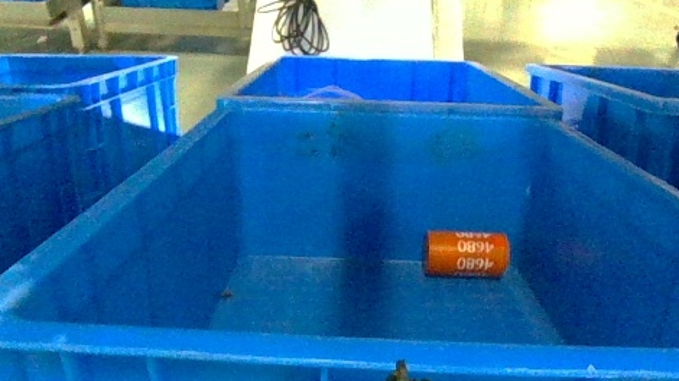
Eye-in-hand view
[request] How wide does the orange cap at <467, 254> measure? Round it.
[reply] 2 inches.
